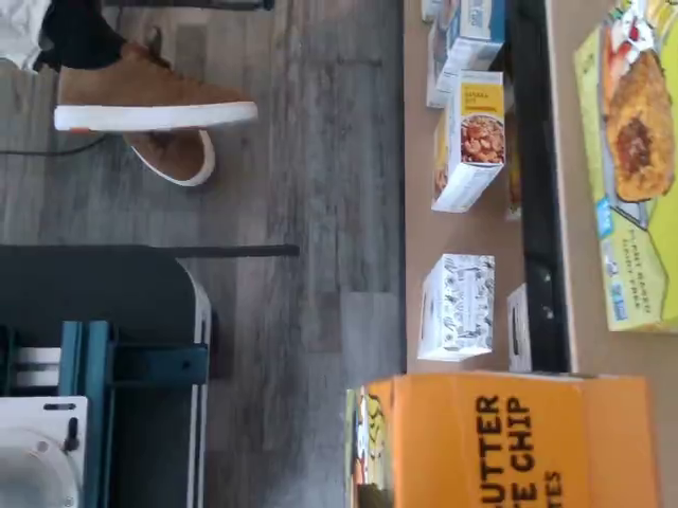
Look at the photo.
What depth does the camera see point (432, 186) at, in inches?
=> About 41 inches
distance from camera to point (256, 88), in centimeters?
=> About 115 centimeters
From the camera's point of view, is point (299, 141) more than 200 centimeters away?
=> Nope
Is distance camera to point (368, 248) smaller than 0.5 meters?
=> Nope
